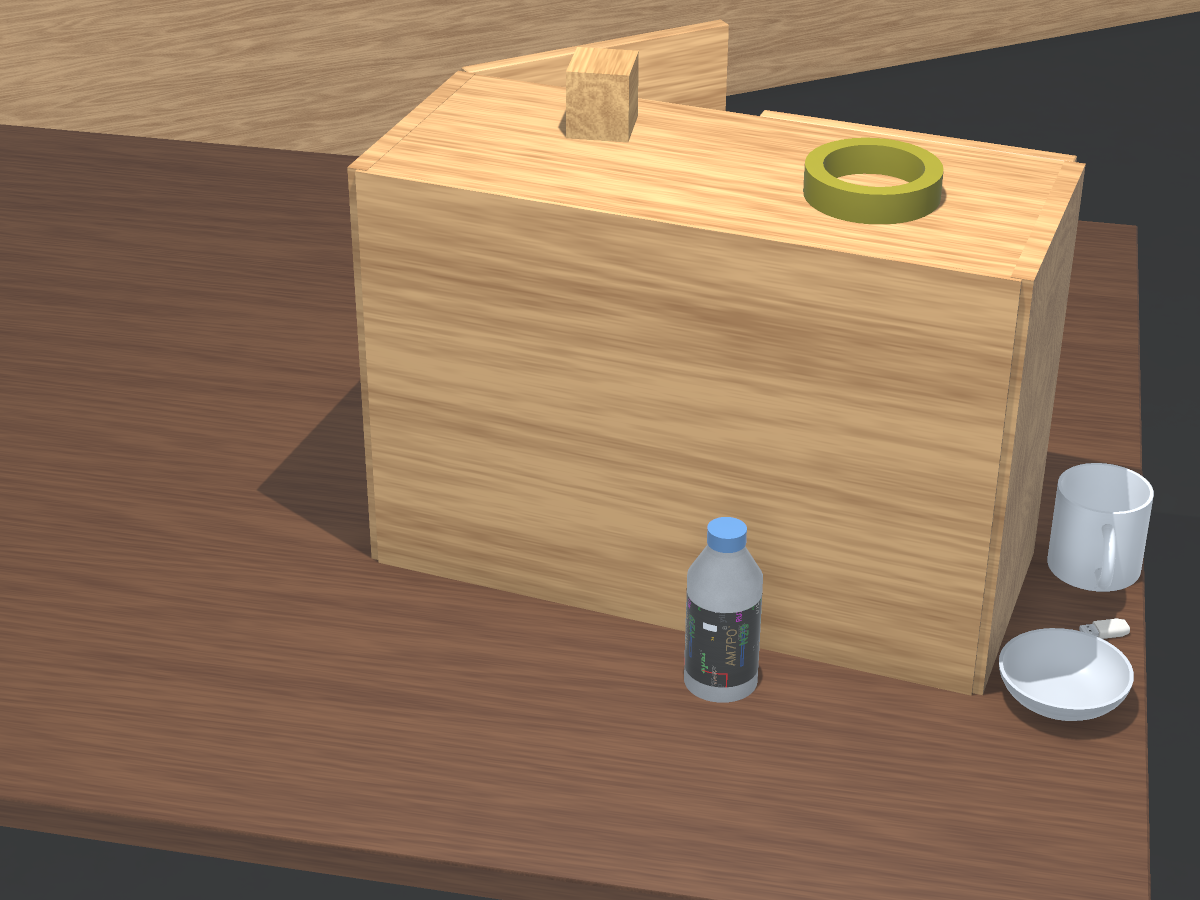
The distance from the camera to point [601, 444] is 5.6 ft.
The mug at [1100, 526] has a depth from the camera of 5.9 ft.
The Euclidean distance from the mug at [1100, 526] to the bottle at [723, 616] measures 1.2 ft.
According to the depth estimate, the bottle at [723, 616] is 5.4 ft from the camera.
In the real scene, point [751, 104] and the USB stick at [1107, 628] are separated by 10.1 ft, point to point.
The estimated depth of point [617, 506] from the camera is 5.7 ft.
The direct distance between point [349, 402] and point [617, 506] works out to 1.5 ft.
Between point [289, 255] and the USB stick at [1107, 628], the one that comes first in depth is the USB stick at [1107, 628].
